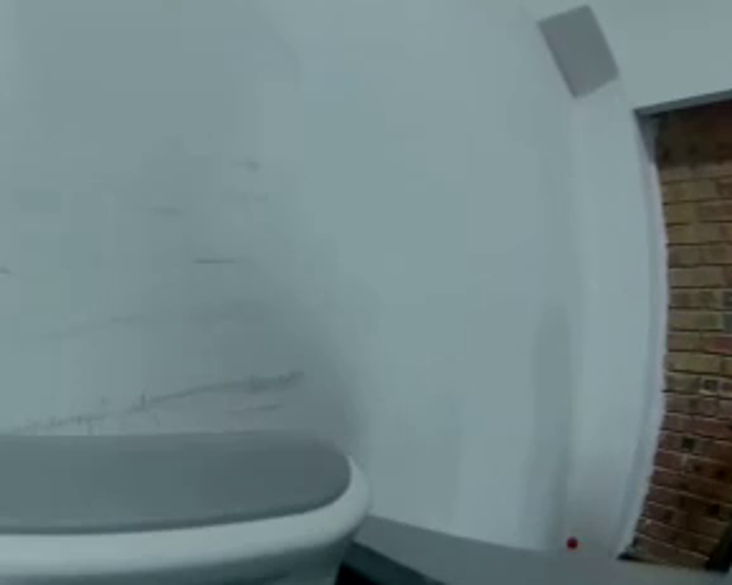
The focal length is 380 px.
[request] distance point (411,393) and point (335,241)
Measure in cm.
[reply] 22 cm
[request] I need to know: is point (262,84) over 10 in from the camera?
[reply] yes
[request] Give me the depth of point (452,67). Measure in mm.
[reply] 596 mm
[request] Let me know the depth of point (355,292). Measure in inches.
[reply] 17 in
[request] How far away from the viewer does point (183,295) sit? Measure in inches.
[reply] 11 in
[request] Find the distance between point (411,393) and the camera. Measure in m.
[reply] 0.50 m
